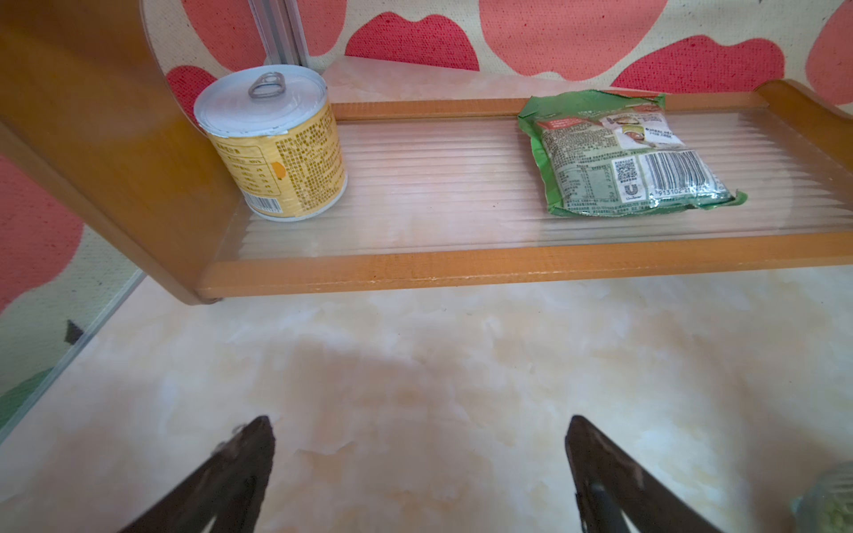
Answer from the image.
In image terms, which way, left or right, should the gripper shift to go from the green packet at 623,157 over to the yellow can at 276,148? Left.
To get the green packet at 623,157 out of the picture by the shortest sideways route, do I slide it right or left? Right.
